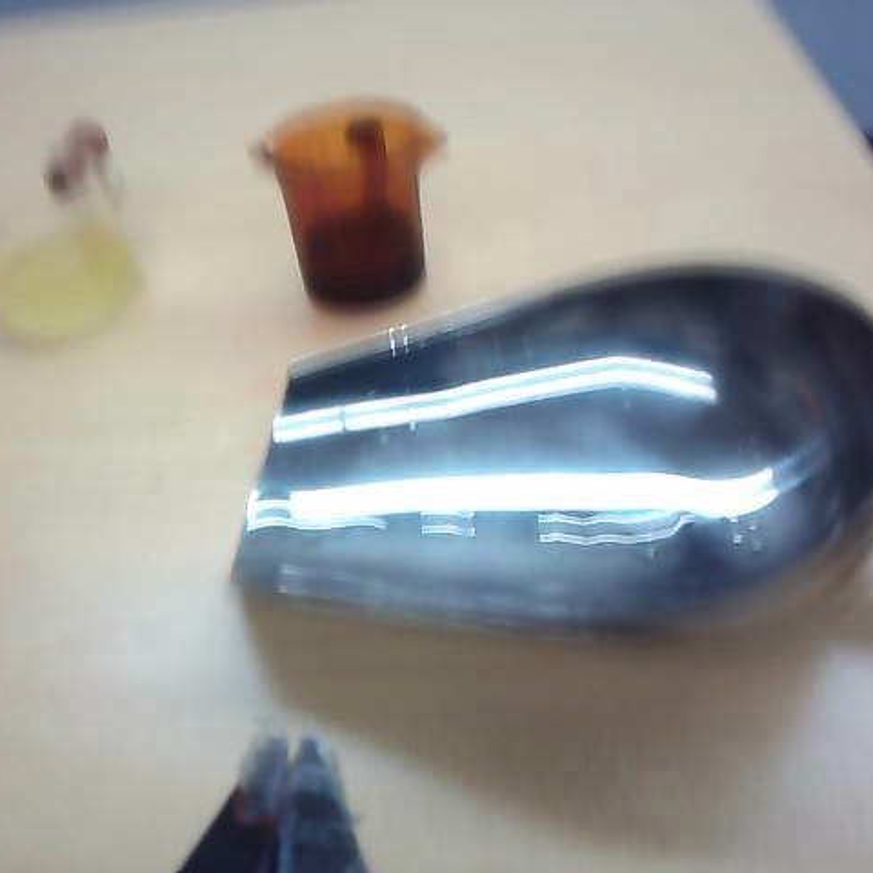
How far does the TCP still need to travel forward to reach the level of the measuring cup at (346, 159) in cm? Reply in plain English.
26.0 centimetres forward.
